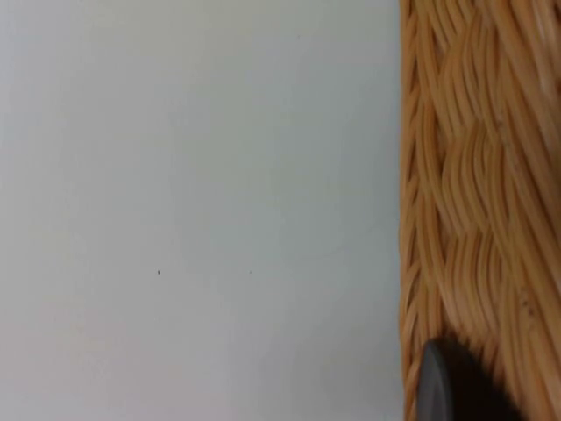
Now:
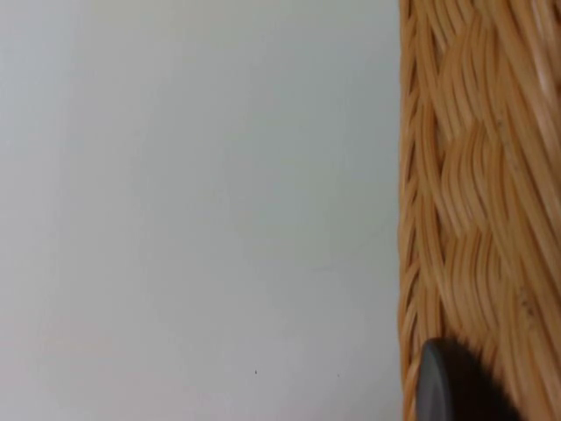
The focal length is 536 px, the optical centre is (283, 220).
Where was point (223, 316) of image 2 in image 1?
[117, 212]
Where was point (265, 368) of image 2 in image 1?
[169, 266]
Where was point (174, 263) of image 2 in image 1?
[51, 153]
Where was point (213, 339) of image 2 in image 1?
[106, 238]
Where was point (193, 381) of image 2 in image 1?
[86, 283]
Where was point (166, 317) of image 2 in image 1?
[47, 215]
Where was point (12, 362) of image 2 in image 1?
out of view
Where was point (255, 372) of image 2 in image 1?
[158, 271]
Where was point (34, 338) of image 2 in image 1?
out of view
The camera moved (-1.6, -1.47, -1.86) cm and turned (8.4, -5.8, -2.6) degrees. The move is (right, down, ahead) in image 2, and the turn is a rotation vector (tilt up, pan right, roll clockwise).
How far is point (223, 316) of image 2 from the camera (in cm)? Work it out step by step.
Match in image 1: (117, 212)
Lens distortion: small
Without the rotation = (117, 212) rotated by (-8.4, 5.8, 2.6) degrees = (173, 284)
Shift in x = 173 - 223 = -50 px
Pixels from centre = 173 - 283 = -110 px
Depth = (focal length · move right - pixels from centre · move ahead) / shift = (536 · (-1.6) - (-110) · (-1.86)) / (-50) = (-857.6 - 204.6) / (-50) = -1062.2 / (-50) = 21.2 cm
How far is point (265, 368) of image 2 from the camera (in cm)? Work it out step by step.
Match in image 1: (169, 266)
Lens distortion: small
Without the rotation = (169, 266) rotated by (-8.4, 5.8, 2.6) degrees = (219, 341)
Shift in x = 219 - 265 = -46 px
Pixels from centre = 219 - 283 = -64 px
Depth = (focal length · move right - pixels from centre · move ahead) / shift = (536 · (-1.6) - (-64) · (-1.86)) / (-46) = (-857.6 - 119.04) / (-46) = -976.64 / (-46) = 21.2 cm
